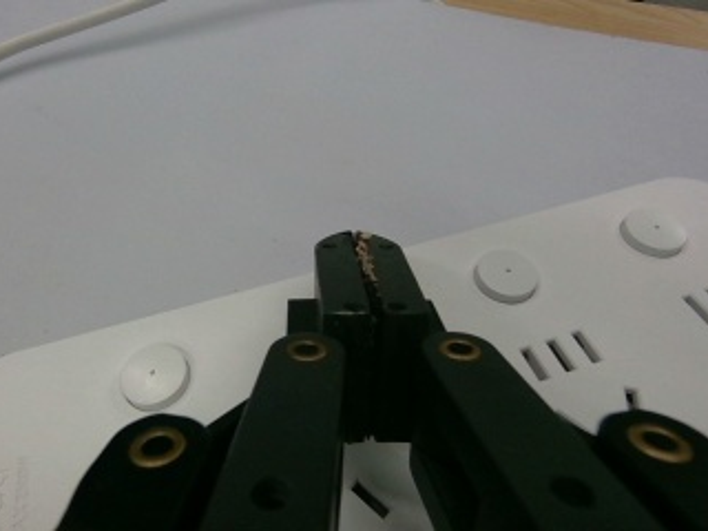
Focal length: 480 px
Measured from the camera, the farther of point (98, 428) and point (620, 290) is point (620, 290).
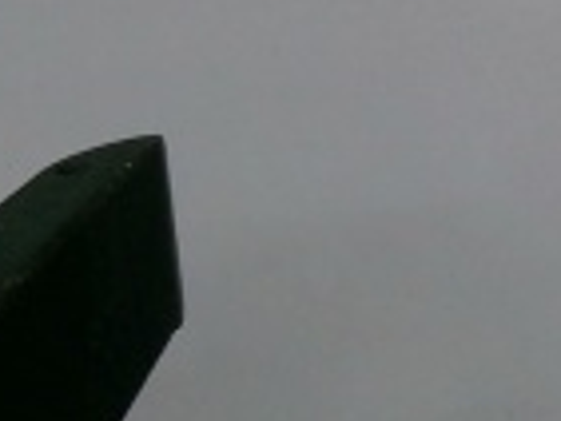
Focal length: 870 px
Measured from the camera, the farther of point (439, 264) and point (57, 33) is point (57, 33).
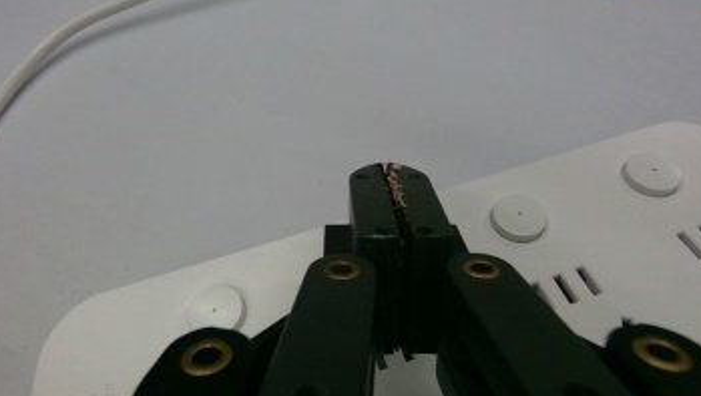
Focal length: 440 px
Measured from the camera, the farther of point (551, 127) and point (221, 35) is point (221, 35).
